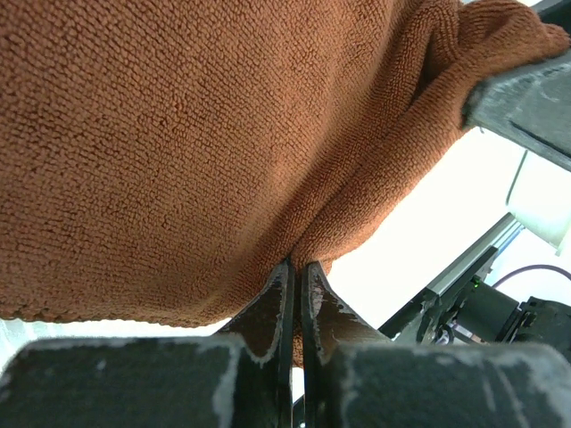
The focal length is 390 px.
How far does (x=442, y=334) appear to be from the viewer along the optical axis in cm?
45.1

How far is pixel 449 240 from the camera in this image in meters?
0.35

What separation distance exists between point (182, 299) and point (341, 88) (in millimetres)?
88

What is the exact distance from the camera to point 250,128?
113 millimetres

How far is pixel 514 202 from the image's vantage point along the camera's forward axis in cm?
44.3

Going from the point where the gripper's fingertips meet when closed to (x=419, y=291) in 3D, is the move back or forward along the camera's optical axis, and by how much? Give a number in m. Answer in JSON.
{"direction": "forward", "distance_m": 0.216}

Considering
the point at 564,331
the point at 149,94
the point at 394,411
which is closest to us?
the point at 394,411

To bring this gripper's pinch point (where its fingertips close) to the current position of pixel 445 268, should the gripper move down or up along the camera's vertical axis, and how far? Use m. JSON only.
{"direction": "down", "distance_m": 0.038}

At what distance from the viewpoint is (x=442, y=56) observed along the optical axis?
132mm

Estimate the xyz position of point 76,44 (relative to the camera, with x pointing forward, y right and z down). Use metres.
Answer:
(0.077, -0.041, -0.033)

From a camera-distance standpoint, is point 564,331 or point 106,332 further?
point 564,331

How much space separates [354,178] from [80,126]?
0.09 meters

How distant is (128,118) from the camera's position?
0.296 feet

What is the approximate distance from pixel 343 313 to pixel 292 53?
0.07 m

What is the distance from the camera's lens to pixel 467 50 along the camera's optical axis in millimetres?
126

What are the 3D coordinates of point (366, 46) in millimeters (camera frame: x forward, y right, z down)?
(128, 27, -56)

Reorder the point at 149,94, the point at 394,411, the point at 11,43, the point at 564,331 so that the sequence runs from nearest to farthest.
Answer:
the point at 394,411 → the point at 11,43 → the point at 149,94 → the point at 564,331

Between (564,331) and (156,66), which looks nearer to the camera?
(156,66)

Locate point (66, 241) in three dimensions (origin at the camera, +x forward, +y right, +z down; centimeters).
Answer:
(9.2, -5.1, 0.6)

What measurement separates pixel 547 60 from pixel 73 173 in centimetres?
13.6

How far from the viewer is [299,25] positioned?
108mm

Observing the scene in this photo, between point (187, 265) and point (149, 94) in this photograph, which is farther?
point (187, 265)

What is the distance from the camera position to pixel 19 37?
7.1 cm

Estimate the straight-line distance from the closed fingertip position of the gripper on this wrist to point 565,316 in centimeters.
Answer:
38.9

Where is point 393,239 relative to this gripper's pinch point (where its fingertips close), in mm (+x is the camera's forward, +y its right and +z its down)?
(101, 65, -2)

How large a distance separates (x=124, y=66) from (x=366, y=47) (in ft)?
0.26
